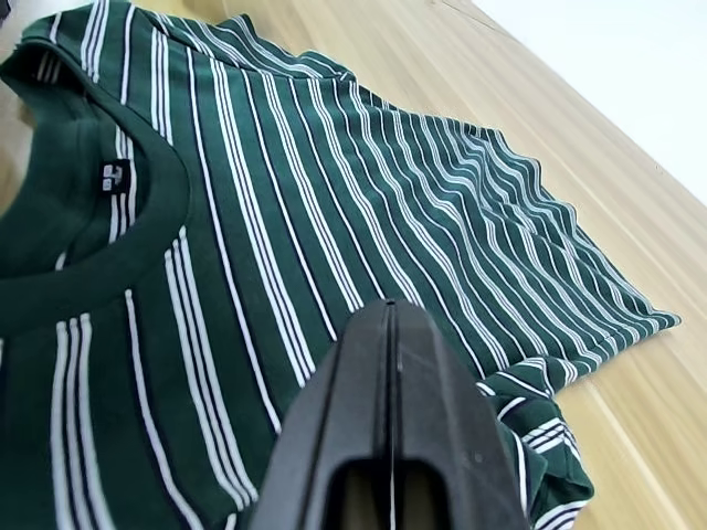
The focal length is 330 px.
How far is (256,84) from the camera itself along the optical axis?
27.0 cm

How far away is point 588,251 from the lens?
343 mm

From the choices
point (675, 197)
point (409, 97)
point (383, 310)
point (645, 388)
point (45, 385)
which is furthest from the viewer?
point (675, 197)

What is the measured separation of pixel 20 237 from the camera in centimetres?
13.2

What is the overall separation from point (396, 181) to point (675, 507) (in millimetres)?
288

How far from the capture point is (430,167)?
31.2 cm

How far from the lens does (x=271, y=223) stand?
197 mm

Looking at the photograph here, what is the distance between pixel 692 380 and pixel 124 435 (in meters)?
0.413

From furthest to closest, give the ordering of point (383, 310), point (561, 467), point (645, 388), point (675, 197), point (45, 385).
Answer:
point (675, 197), point (645, 388), point (561, 467), point (45, 385), point (383, 310)

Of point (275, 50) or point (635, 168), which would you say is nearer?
point (275, 50)

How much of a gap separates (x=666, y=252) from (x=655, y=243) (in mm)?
18

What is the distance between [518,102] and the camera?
1.827 feet

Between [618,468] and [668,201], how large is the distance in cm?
56.9

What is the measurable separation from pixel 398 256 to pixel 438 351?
0.525 feet

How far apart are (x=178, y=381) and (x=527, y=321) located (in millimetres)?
220

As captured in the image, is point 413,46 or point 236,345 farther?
point 413,46

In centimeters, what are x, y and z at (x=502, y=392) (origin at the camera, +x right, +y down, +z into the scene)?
(7.7, 6.0, 18.4)

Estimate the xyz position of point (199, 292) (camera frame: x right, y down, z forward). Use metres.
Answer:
(-0.076, 0.005, 0.158)

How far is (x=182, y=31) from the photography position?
26.4 cm

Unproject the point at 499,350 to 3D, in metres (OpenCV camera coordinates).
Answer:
(0.088, 0.043, 0.213)

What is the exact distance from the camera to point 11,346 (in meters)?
0.115

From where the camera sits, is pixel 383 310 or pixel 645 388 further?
pixel 645 388

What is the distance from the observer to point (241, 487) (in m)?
0.121
